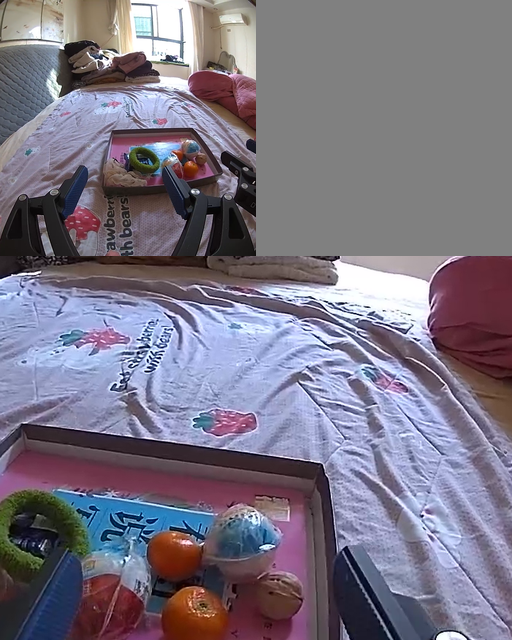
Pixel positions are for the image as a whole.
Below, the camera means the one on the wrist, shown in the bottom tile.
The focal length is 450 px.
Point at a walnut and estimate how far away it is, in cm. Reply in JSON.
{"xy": [279, 592], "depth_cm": 27.2}
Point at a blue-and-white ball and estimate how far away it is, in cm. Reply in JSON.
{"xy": [242, 540], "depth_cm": 27.6}
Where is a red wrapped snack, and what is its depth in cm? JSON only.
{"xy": [109, 594], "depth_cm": 23.4}
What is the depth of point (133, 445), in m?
0.423
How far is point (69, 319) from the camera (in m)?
0.755
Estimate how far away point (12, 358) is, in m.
0.612
